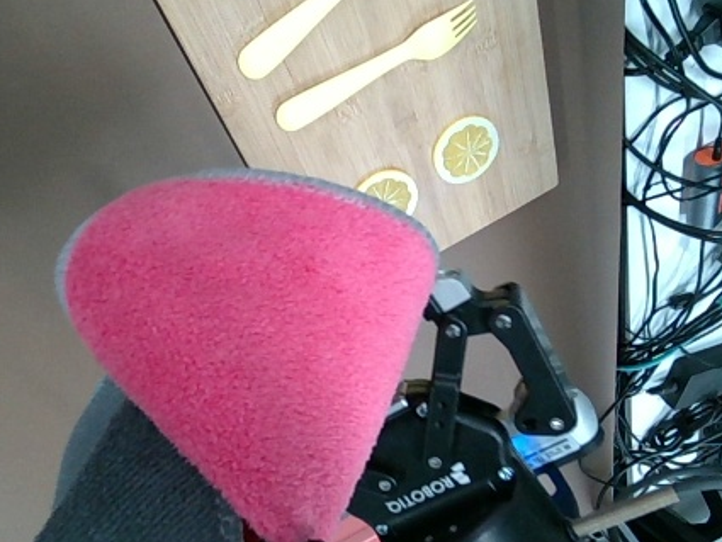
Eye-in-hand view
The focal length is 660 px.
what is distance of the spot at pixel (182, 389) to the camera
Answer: About 16.2 cm.
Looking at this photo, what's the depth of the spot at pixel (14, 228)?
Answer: About 44.6 cm.
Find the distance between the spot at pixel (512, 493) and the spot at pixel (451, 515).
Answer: About 2.7 cm.
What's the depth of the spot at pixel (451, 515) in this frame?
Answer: About 27.2 cm.
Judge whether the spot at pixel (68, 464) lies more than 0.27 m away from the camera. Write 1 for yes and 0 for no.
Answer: 0
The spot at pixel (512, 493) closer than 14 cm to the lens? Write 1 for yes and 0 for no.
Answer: 0
